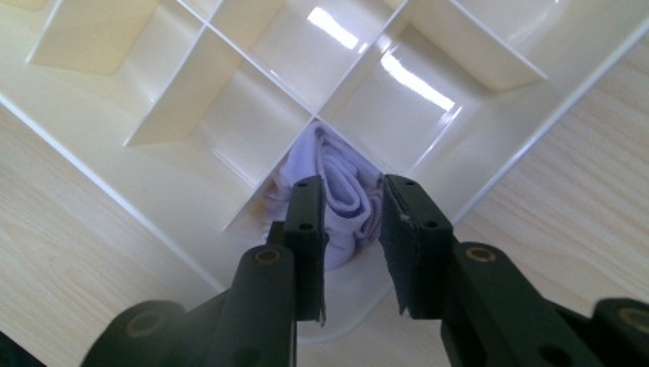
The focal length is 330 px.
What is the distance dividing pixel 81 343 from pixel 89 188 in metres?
0.109

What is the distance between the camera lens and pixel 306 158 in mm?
129

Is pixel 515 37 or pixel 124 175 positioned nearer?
pixel 124 175

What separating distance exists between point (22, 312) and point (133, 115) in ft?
0.578

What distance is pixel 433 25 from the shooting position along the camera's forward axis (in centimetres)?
14.6

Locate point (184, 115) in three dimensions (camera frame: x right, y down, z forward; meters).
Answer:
(-0.070, -0.034, 0.166)

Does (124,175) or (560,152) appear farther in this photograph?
(560,152)

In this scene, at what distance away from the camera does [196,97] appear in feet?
0.537

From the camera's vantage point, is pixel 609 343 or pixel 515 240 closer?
pixel 609 343

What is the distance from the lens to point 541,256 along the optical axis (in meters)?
0.173

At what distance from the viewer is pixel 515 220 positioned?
0.565 ft

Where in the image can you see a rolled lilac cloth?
(342, 184)

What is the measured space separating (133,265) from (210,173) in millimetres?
91

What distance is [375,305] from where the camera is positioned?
0.352 ft

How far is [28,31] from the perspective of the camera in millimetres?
167

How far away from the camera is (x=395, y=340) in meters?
0.191

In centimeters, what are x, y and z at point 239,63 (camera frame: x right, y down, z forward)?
(-4.5, -6.4, 17.7)

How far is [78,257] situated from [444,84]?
0.806 feet
